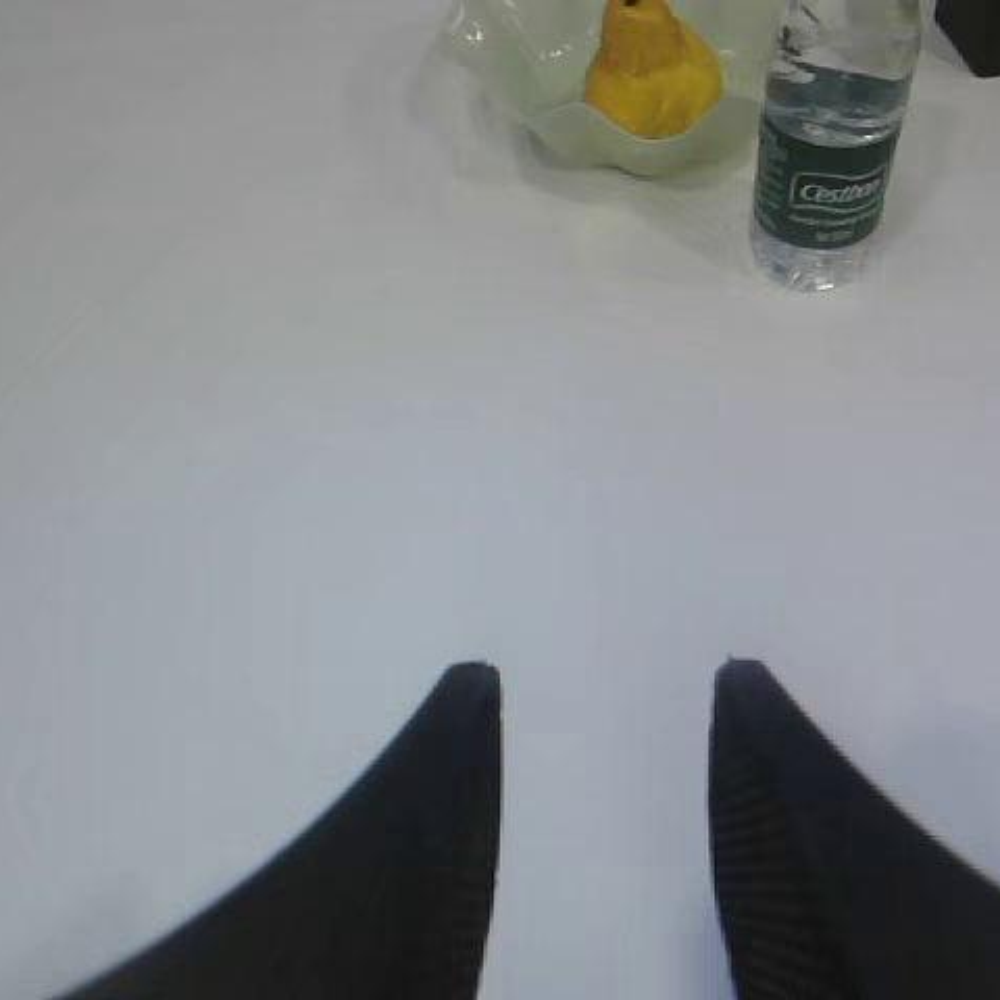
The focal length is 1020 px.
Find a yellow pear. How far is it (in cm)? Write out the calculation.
Location: (657, 78)
Edge pixels: (598, 54), (720, 86)
Size in pixels = √((720 − 598)² + (86 − 54)²) = 126 px
Physical size ≈ 6.6 cm
Distance from the camera = focal length × physical size ÷ size in pixels = 1020 × 6.6 ÷ 126 = 53.4 cm
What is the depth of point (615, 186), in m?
0.549
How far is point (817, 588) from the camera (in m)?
0.388
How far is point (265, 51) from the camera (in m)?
0.645
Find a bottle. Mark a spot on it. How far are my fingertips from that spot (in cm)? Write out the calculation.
Where the fingertips would meet: at (605, 736), depth ≈ 12.0 cm
Bottle: at (846, 53), depth ≈ 40.2 cm
Forward = object depth − fingertip depth = 40.2 − 12.0 = 28.2 cm
Right of the fingertips ≈ 9.9 cm
Down from the fingertips ≈ -19.3 cm
Straight-line distance = √(forward² + right² + down²) = √(28.2² + 9.9² + (-19.3)²) = 35.6 cm
